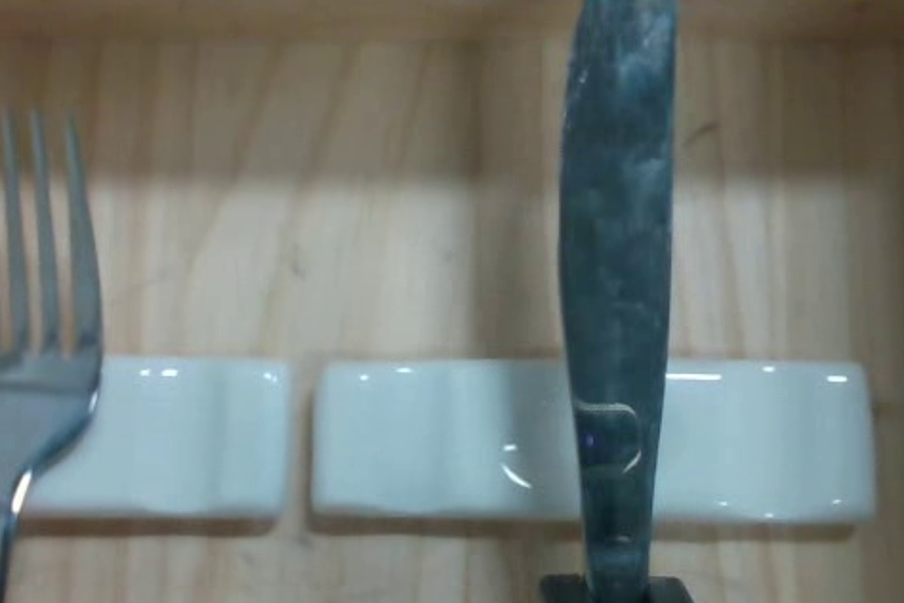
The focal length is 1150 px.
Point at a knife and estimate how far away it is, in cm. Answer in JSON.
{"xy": [616, 262], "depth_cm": 17.7}
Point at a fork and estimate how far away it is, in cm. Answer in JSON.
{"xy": [21, 395], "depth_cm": 24.2}
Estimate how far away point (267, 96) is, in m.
0.27
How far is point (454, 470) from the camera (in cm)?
24.1
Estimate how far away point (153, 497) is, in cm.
24.2
